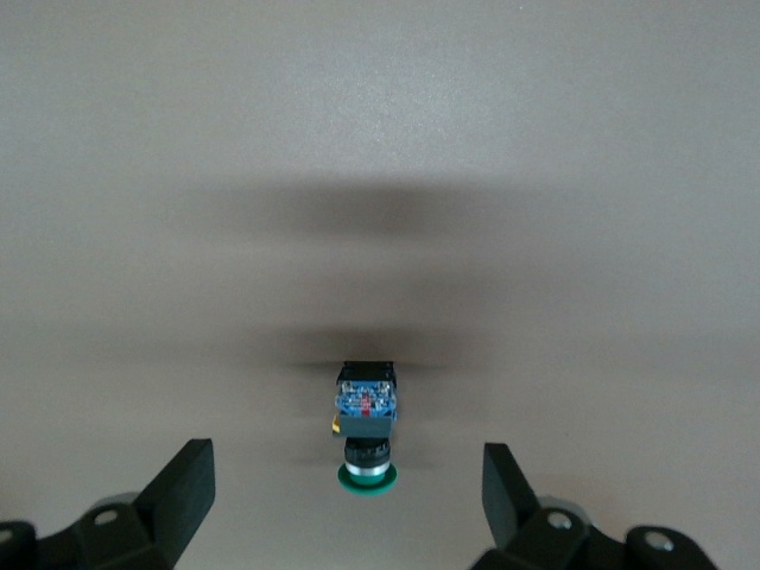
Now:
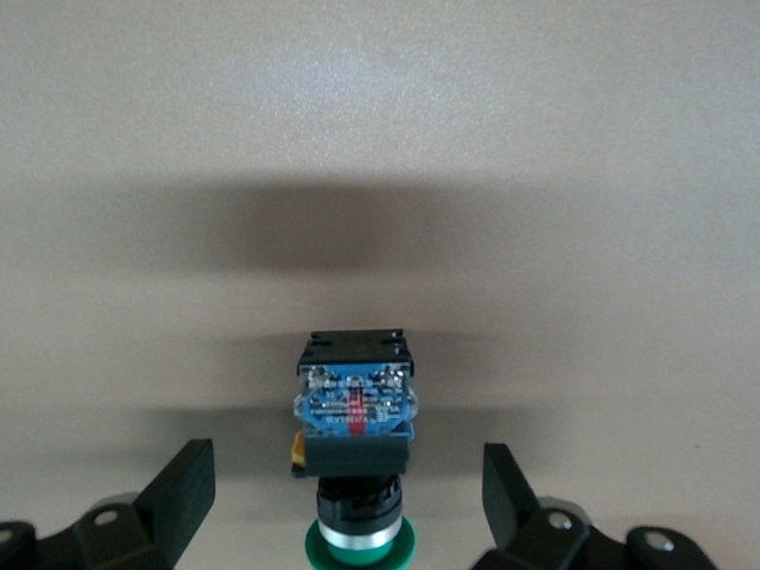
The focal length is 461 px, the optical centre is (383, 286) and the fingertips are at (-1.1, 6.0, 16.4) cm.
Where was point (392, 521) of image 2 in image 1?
[384, 462]
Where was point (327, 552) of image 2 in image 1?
[348, 477]
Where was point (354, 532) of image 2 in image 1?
[363, 466]
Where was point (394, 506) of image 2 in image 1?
[385, 455]
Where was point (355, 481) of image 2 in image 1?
[364, 440]
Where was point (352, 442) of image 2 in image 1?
[363, 420]
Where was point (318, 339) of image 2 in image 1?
[347, 365]
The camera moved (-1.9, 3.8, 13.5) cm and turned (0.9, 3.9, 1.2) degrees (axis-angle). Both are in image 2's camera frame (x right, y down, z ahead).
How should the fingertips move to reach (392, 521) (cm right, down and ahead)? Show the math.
Match in image 1: (384, 462)
Lens distortion: small
Without the rotation = (384, 462) rotated by (-0.9, -3.9, -1.2) degrees = (356, 471)
Shift in y = 471 - 521 = -50 px
Pixels from centre = 471 - 286 = 185 px
Depth = (focal length * move down - pixels from centre * move ahead) / shift = (461 * 3.8 - 185 * 13.5) / (-50) = (1751.8 - 2497.5) / (-50) = -745.7 / (-50) = 14.9 cm
Right of the camera = (x - centre x) * depth / focal length = (392 - 383) * 14.9 / 461 = 0.3 cm
Down from the camera = (y - centre y) * depth / focal length = (521 - 286) * 14.9 / 461 = 7.6 cm
From the fingertips = (right, down, depth) - fingertips = (0.3, 7.6, 14.9) - (-1.1, 6.0, 16.4) = (1.4, 1.6, -1.5) cm
Between the fingers? maybe
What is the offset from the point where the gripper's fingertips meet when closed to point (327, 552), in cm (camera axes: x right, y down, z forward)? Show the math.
Match in image 1: (348, 477)
Lens distortion: small
Without the rotation = (348, 477) rotated by (-0.9, -3.9, -1.2) degrees = (320, 488)
Shift in y = 488 - 552 = -64 px
Pixels from centre = 488 - 286 = 202 px
Depth = (focal length * move down - pixels from centre * move ahead) / shift = (461 * 3.8 - 202 * 13.5) / (-64) = (1751.8 - 2727) / (-64) = -975.2 / (-64) = 15.2 cm
Right of the camera = (x - centre x) * depth / focal length = (327 - 383) * 15.2 / 461 = -1.8 cm
Down from the camera = (y - centre y) * depth / focal length = (552 - 286) * 15.2 / 461 = 8.8 cm
From the fingertips = (right, down, depth) - fingertips = (-1.8, 8.8, 15.2) - (-1.1, 6.0, 16.4) = (-0.7, 2.8, -1.2) cm
Between the fingers? no
